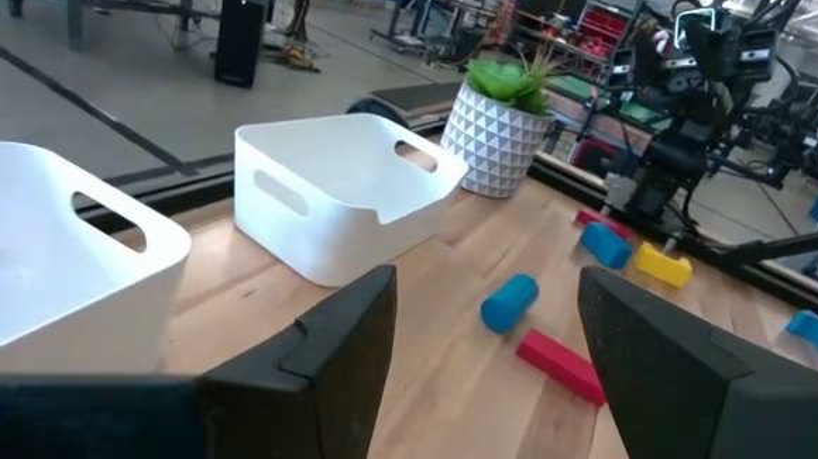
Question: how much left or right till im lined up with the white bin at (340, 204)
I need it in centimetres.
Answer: 9.0 centimetres to the left

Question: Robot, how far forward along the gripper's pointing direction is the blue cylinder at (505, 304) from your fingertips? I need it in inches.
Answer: 9.1 inches

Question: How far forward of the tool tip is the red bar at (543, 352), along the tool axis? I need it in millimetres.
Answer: 203 millimetres

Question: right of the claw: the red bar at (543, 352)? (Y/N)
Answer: Y

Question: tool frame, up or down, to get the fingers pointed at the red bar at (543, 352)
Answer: Down

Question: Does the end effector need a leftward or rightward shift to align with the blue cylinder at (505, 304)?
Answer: Right

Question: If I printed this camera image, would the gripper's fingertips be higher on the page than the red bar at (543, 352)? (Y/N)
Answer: Y

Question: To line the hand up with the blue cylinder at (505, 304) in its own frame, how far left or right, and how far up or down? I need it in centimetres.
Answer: 3.1 centimetres to the right, then 14.7 centimetres down

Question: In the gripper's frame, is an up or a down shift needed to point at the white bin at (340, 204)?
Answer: Down

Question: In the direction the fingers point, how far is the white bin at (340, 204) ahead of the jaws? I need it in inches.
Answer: 8.0 inches

